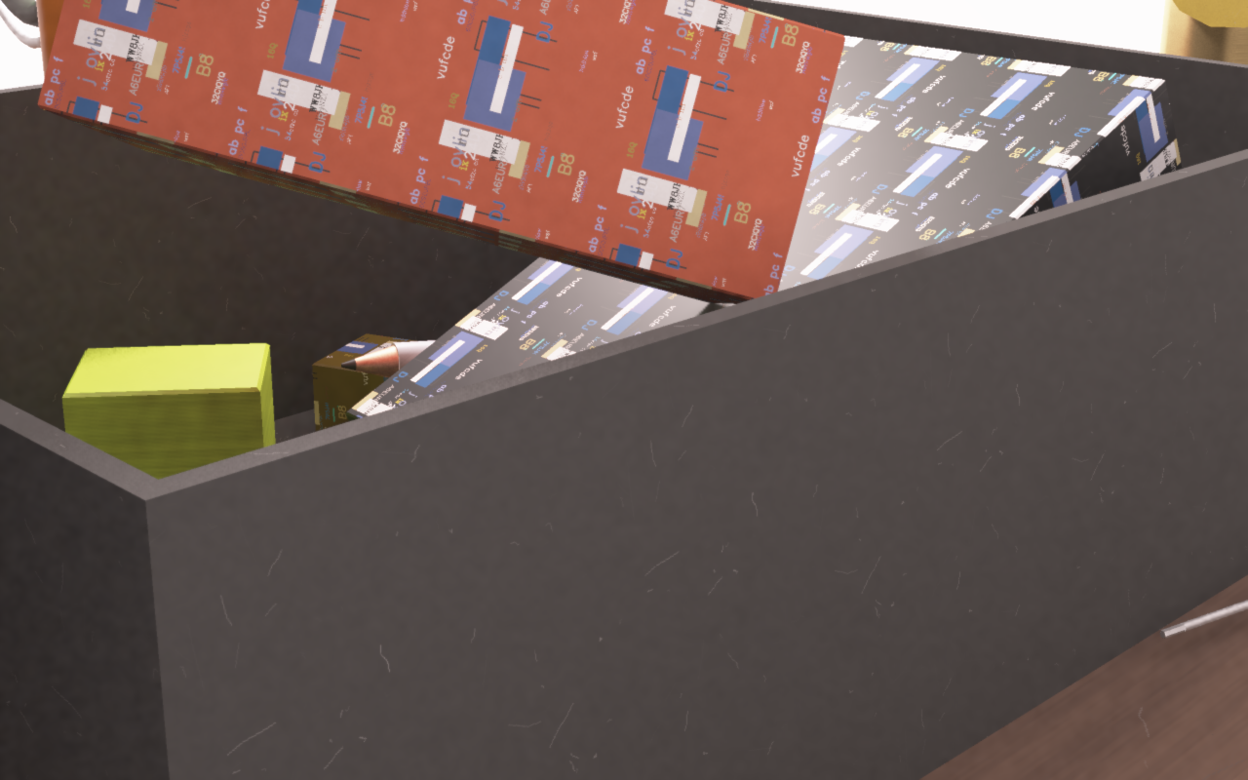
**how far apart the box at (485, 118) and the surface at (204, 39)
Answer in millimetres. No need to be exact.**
Approximately 82 mm.

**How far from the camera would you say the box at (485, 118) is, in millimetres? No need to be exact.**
Approximately 526 mm.

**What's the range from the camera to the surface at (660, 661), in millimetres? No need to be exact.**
Approximately 465 mm.

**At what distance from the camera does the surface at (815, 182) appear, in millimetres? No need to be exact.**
Approximately 736 mm.

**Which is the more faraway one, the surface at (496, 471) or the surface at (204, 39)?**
The surface at (204, 39).

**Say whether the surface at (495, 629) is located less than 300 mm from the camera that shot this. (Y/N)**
N.

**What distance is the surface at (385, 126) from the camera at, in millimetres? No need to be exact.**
Approximately 525 mm.

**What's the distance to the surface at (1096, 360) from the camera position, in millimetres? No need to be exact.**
Approximately 587 mm.

